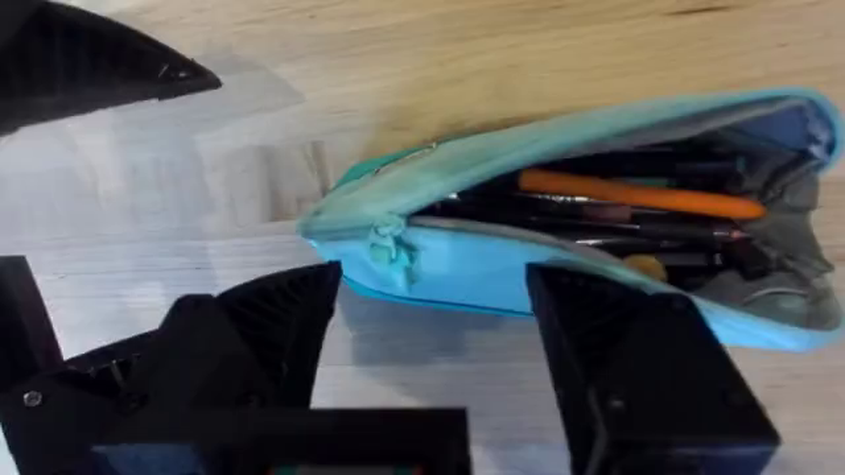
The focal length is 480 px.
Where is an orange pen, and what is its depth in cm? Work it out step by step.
Position in the image: (641, 193)
Opposite edges: (519, 179), (765, 211)
Apparent size = √((765 - 519)² + (211 - 179)²) = 248 px
True size ≈ 11.3 cm
Depth = focal length × true size / apparent size = 480 × 11.3 / 248 = 21.9 cm
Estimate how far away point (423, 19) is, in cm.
27.0
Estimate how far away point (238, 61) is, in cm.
29.0
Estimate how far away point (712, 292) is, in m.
0.227
